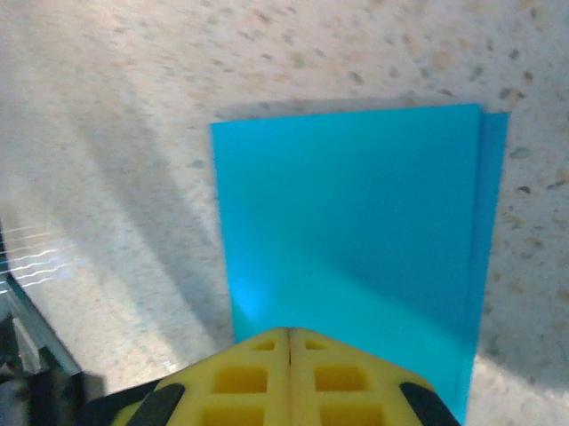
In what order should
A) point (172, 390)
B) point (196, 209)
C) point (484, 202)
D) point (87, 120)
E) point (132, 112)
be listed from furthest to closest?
point (87, 120), point (132, 112), point (196, 209), point (484, 202), point (172, 390)

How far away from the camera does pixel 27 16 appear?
27.2 centimetres

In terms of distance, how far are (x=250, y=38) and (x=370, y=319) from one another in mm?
104

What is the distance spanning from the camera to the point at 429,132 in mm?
87

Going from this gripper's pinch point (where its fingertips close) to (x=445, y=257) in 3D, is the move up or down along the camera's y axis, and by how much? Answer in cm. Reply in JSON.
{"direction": "up", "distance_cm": 2.4}

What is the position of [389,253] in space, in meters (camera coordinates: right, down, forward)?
(0.030, 0.011, 0.102)

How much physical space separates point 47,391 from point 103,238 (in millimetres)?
120

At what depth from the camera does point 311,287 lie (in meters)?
0.125

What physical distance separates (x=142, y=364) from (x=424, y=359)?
218 millimetres

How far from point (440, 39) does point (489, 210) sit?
0.140 feet

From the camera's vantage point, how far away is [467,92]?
0.081 m

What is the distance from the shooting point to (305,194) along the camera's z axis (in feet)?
0.389

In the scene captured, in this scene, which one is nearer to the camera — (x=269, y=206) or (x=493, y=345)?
(x=493, y=345)

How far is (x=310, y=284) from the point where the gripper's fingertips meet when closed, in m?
0.034

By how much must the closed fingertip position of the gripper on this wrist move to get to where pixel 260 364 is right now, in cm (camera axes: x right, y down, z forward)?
(-0.7, -0.4, -2.1)

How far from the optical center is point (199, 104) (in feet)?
0.486

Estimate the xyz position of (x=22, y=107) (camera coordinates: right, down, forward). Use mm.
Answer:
(-253, -105, 331)

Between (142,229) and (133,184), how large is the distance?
2.7 centimetres

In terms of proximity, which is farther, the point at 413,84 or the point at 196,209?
the point at 196,209

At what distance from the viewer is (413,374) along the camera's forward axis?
6.6 cm

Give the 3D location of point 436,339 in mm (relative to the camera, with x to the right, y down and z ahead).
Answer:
(42, 35, 97)

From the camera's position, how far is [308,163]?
0.115m

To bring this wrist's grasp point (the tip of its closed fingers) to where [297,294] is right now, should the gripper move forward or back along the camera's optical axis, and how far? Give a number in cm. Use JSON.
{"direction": "forward", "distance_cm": 3.7}

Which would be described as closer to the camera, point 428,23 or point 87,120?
point 428,23

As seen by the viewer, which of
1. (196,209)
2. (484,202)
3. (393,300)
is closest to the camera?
(484,202)

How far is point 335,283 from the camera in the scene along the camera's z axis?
0.117 m

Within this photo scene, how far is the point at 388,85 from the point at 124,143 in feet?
0.538
